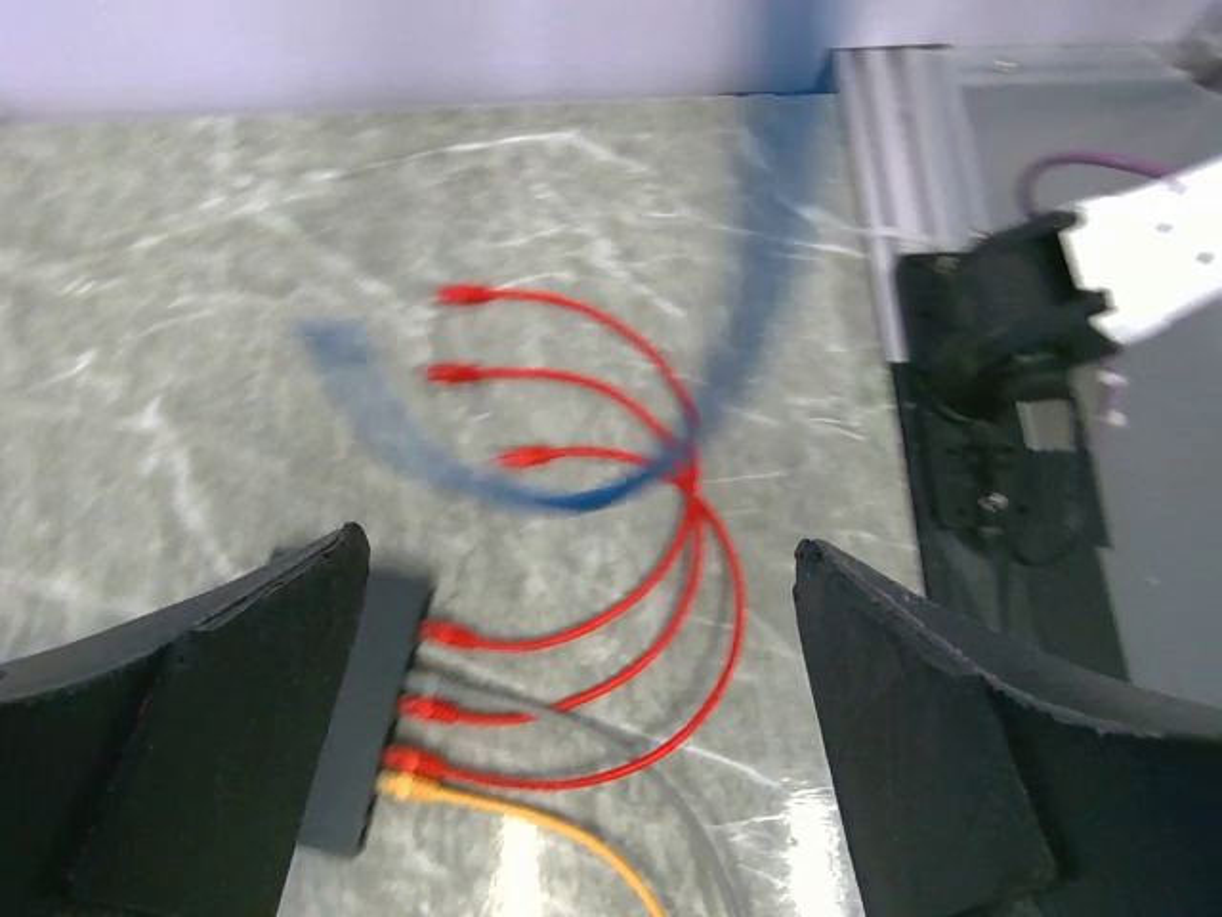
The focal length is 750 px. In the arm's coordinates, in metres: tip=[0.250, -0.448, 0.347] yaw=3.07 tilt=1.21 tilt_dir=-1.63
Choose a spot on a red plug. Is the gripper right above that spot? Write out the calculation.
Red plug: pixel (461, 295)
Where the gripper would land: (608, 667)
Error right in the image ≈ -0.109 m
Error up in the image ≈ 0.254 m
Image right, in the arm's axes = (cos(yaw), sin(yaw)) = (cos(3.07), sin(3.07)) = (-0.997, 0.072)
Image up, in the arm's axes = (-sin(yaw), cos(yaw)) = (-0.072, -0.997)
Move = error right × image right + error up × image up = -0.109 × (-0.997, 0.072) + 0.254 × (-0.072, -0.997) = (0.090, -0.261) m
Target = tip + move = (0.250, -0.448) + (0.090, -0.261) = (0.340, -0.709) m
Distance to move = √(0.090² + (-0.261)²) = 0.276 m
Lined up (within 0.02 m)? 0.276 ≥ 0.02, so no
